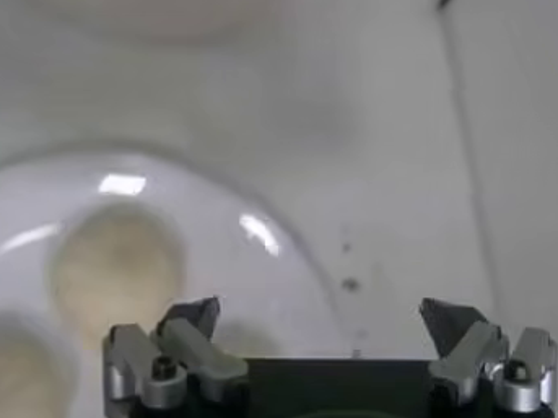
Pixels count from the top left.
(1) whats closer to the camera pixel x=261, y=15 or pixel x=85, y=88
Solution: Pixel x=85, y=88, it seems.
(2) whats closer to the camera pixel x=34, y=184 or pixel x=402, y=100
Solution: Pixel x=34, y=184, it seems.
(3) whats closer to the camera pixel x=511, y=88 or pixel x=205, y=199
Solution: Pixel x=205, y=199, it seems.
